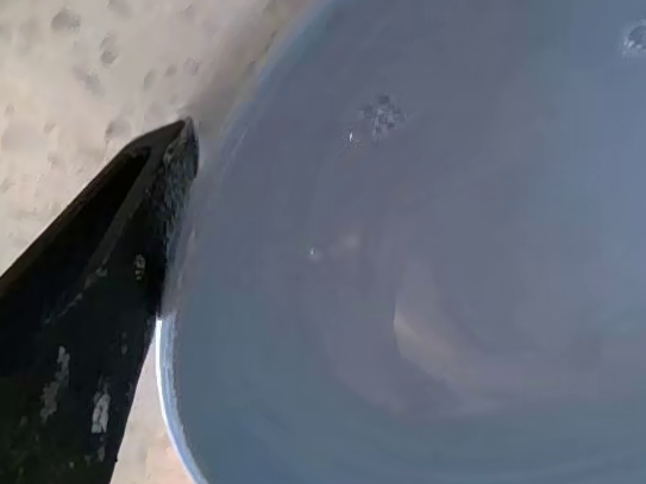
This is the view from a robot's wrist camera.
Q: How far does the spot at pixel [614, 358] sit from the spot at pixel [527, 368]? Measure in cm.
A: Straight line: 2.3 centimetres.
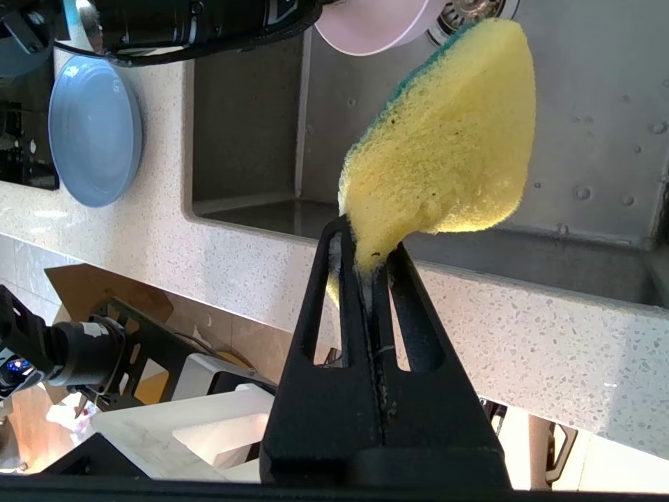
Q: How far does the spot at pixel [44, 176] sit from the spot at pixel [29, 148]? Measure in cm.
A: Straight line: 6.4 centimetres.
